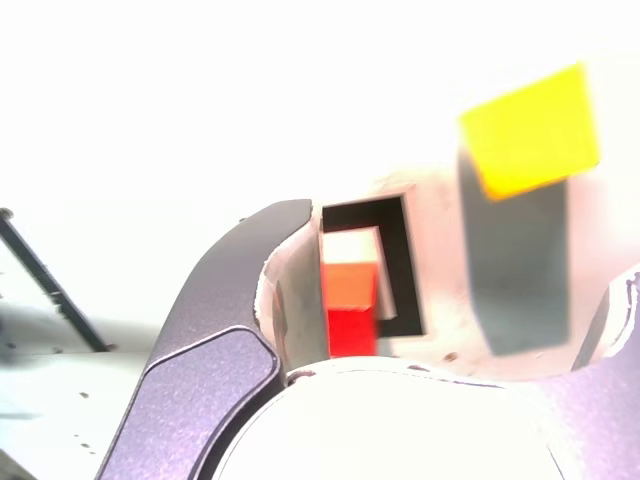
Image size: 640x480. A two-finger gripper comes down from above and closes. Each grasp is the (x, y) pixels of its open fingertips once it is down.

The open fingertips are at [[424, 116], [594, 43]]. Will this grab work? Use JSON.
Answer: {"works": true}

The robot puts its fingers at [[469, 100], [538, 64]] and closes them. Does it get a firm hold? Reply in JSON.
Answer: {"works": false, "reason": "too_narrow"}

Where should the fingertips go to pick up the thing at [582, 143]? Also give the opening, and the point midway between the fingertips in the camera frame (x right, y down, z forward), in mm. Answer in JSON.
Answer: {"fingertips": [[438, 144], [598, 82]], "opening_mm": 63, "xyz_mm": [82, -52, 163]}

